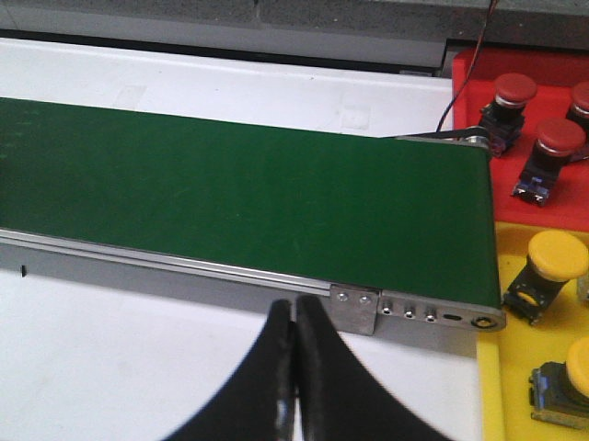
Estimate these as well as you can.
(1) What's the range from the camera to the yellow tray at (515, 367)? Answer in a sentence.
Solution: The camera depth at the yellow tray at (515, 367) is 33.4 cm.
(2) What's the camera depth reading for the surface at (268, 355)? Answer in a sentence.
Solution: Looking through the camera, the surface at (268, 355) is about 8.6 cm away.
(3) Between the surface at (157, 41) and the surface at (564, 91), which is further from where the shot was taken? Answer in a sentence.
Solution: For the surface at (564, 91) versus the surface at (157, 41), the deeper object is the surface at (157, 41).
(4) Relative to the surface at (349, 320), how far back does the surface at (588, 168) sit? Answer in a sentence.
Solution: The camera's distance to the surface at (588, 168) is greater than its distance to the surface at (349, 320) by 10.8 cm.
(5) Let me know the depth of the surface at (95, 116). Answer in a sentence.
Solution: The camera sees the surface at (95, 116) at a depth of 43.4 cm.
